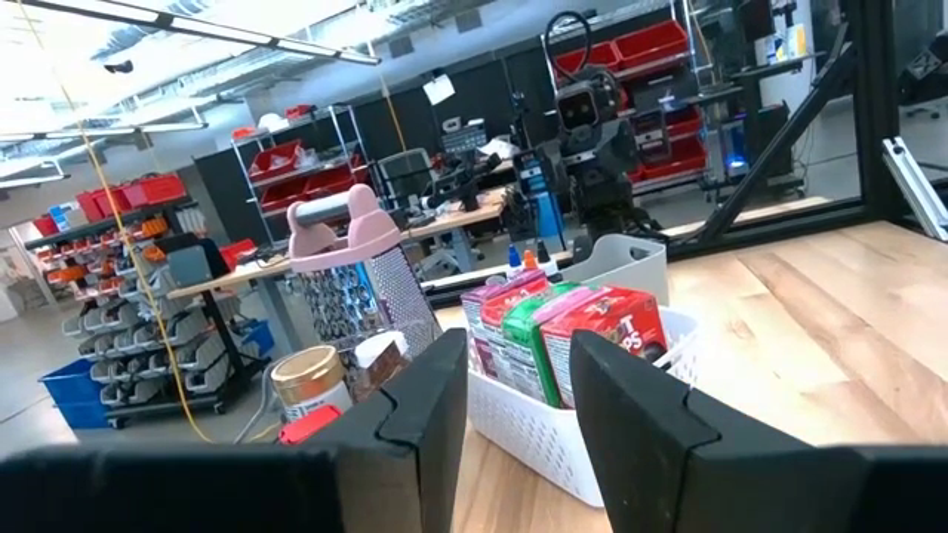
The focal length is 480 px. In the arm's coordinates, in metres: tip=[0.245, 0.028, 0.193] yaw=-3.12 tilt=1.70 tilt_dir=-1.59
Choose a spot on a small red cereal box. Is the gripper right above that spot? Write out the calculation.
Small red cereal box: at (624, 317)
Going straight down, the gripper lands: below the picture
Gap right in the picture ≈ 0.070 m
Gap up in the picture ≈ 0.199 m
Picture right, in the arm's axes = (cos(yaw), sin(yaw)) = (cos(-3.12), sin(-3.12)) = (-1.000, -0.022)
Picture up, in the arm's axes = (-sin(yaw), cos(yaw)) = (0.022, -1.000)
Move = gap right × picture right + gap up × picture up = 0.070 × (-1.000, -0.022) + 0.199 × (0.022, -1.000) = (-0.066, -0.201) m
New position = tip + move = (0.245, 0.028) + (-0.066, -0.201) = (0.179, -0.173) m
Distance to move = √((-0.066)² + (-0.201)²) = 0.212 m
Lined up (within 0.02 m)? 0.212 ≥ 0.02, so no
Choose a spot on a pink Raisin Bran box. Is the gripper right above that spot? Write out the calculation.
Pink Raisin Bran box: at (471, 298)
Going straight down, the gripper lands: below the picture
Gap right in the picture ≈ -0.032 m
Gap up in the picture ≈ 0.308 m
Picture right, in the arm's axes = (cos(yaw), sin(yaw)) = (cos(-3.12), sin(-3.12)) = (-1.000, -0.022)
Picture up, in the arm's axes = (-sin(yaw), cos(yaw)) = (0.022, -1.000)
Move = gap right × picture right + gap up × picture up = -0.032 × (-1.000, -0.022) + 0.308 × (0.022, -1.000) = (0.039, -0.307) m
New position = tip + move = (0.245, 0.028) + (0.039, -0.307) = (0.284, -0.279) m
Distance to move = √(0.039² + (-0.307)²) = 0.309 m
Lined up (within 0.02 m)? 0.309 ≥ 0.02, so no
